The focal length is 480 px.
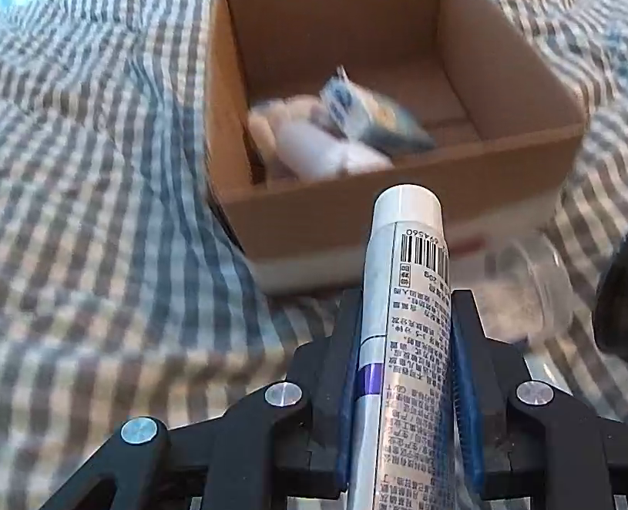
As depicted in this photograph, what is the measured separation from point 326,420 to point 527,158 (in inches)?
6.83

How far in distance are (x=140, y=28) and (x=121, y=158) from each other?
0.805ft

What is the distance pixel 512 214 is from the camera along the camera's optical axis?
0.240m

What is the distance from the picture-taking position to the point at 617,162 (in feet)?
0.936

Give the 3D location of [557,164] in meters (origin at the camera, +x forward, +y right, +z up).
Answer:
(0.212, 0.121, 0.044)

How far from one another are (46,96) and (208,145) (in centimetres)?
26.1

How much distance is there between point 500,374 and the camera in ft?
0.279

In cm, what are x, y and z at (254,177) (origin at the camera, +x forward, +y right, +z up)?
(32.3, -4.1, 5.2)

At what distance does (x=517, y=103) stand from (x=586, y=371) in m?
0.168

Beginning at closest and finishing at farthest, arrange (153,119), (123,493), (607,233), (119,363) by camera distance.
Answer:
1. (123,493)
2. (119,363)
3. (607,233)
4. (153,119)

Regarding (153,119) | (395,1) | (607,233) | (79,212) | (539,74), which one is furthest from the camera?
(153,119)

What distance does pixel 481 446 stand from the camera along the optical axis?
7.2 centimetres

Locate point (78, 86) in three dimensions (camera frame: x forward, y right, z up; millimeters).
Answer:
(382, -226, 143)

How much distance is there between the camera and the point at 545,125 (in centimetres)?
23.3

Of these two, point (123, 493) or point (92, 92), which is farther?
point (92, 92)

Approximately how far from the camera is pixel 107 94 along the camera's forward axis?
391 mm

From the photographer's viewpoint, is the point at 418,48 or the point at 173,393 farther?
the point at 418,48

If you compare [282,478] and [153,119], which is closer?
[282,478]

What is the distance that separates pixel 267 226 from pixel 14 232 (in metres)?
0.164

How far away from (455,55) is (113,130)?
0.292 meters

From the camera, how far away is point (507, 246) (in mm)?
248

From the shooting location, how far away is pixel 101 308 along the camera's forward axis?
236 millimetres

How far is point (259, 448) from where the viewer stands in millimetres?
72
